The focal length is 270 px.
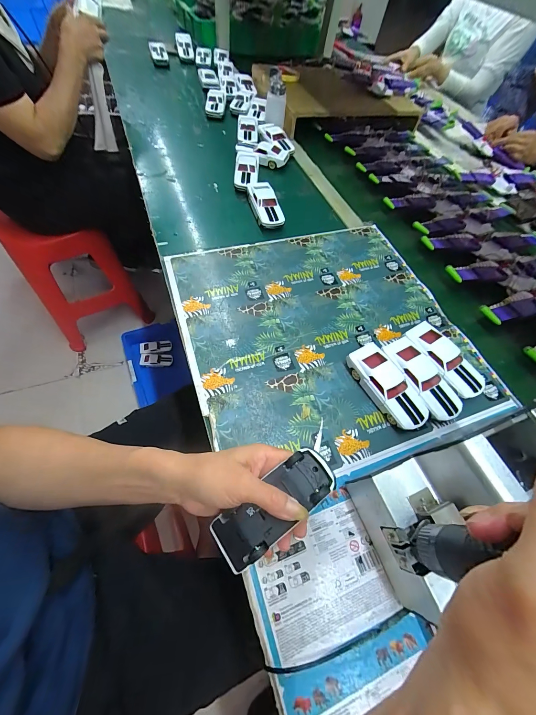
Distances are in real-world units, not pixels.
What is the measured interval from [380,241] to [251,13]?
1.250 metres

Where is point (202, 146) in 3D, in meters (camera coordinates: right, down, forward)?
(-0.179, -0.575, 0.740)

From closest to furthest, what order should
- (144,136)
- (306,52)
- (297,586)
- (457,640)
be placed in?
(457,640)
(297,586)
(144,136)
(306,52)

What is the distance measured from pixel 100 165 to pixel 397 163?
0.901m

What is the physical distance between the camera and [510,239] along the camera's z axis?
1.891 ft

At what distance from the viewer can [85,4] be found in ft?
2.480

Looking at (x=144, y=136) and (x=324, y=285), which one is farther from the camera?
(x=144, y=136)

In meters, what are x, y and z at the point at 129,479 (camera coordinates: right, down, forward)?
(-0.142, 0.125, 0.277)

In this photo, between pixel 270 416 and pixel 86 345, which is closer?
pixel 270 416

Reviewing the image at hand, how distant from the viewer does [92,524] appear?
0.389 metres

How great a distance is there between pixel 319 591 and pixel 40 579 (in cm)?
29.9

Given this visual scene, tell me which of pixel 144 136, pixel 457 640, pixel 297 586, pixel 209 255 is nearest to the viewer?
pixel 457 640

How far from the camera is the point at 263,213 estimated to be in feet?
1.879

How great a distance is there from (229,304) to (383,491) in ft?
1.132

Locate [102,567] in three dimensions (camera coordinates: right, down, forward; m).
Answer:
(-0.236, 0.300, 0.387)

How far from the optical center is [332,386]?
39.9 cm

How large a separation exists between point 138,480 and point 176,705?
1.089 ft

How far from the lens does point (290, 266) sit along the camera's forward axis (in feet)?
1.687

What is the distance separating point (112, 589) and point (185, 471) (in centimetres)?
27.9

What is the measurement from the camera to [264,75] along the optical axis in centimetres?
81.4

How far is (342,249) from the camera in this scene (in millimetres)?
552

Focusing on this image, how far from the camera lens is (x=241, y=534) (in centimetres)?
25.6

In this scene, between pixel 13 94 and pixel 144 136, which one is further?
pixel 144 136
